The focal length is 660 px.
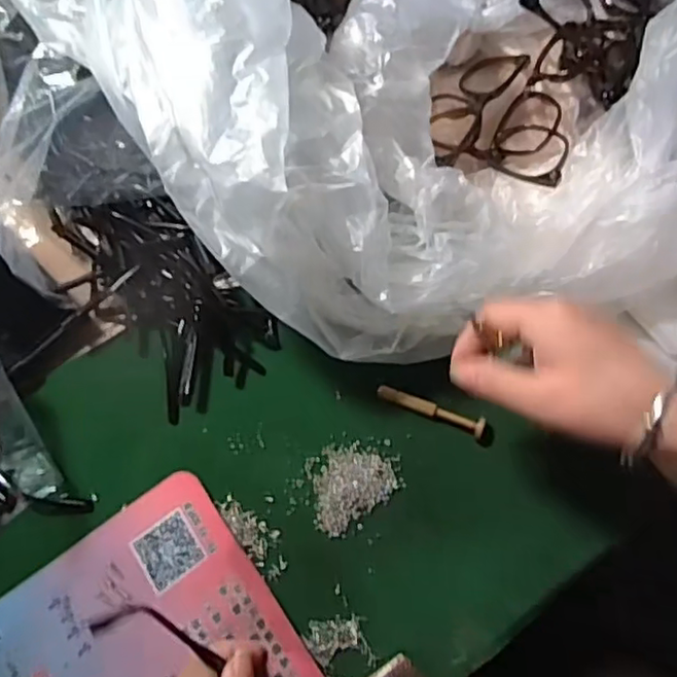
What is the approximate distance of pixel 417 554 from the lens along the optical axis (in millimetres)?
432

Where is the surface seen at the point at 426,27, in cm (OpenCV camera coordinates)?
(6.0, -21.2, 43.8)

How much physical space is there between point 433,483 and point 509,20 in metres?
0.387

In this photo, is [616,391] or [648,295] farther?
[648,295]

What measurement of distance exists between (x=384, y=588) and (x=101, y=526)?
0.188 metres

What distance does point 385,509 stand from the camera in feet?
1.444

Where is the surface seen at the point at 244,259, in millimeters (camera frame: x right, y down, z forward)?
(-55, -46, 384)

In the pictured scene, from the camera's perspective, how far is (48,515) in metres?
0.443

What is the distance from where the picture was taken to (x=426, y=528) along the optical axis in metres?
0.437

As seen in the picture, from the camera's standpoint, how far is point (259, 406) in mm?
463

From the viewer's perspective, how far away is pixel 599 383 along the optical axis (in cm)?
31.2

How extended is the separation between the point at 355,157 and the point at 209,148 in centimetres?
8.7

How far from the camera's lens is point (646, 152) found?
410 mm

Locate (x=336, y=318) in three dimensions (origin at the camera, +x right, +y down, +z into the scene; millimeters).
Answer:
(-1, -13, 408)

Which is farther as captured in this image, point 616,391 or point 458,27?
point 458,27

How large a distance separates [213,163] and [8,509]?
27.9 centimetres

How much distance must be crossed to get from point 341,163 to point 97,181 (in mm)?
207

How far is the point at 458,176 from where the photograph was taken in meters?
0.449

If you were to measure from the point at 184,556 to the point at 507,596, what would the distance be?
20.4cm

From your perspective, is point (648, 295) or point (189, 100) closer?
point (189, 100)

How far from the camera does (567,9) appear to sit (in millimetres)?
543
